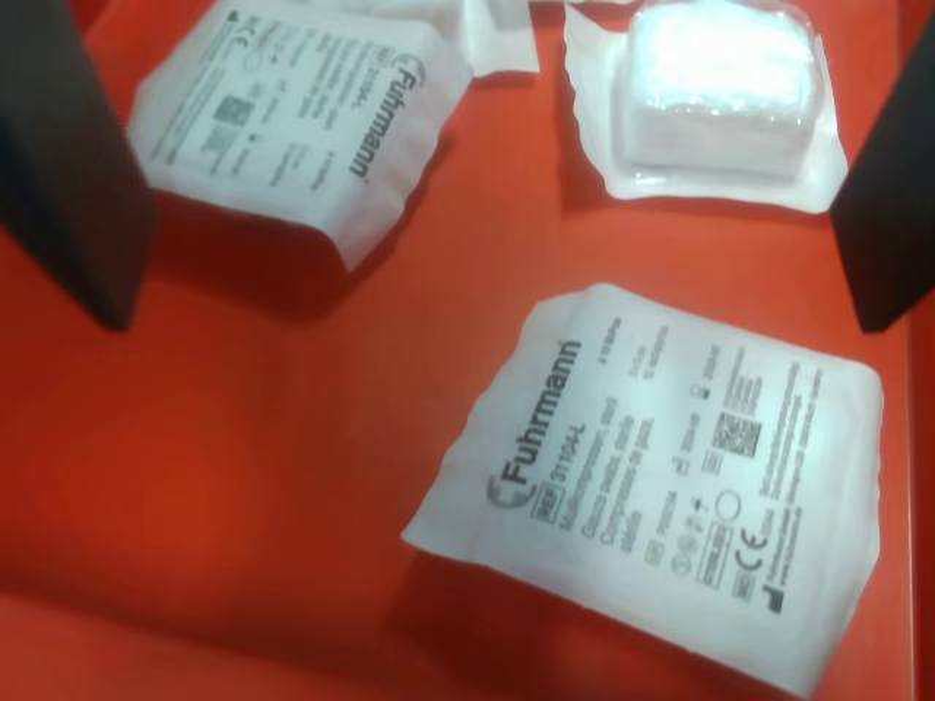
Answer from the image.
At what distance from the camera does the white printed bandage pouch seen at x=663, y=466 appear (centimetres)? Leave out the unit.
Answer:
17.6
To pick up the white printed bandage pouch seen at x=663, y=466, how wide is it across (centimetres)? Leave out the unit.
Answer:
8.3
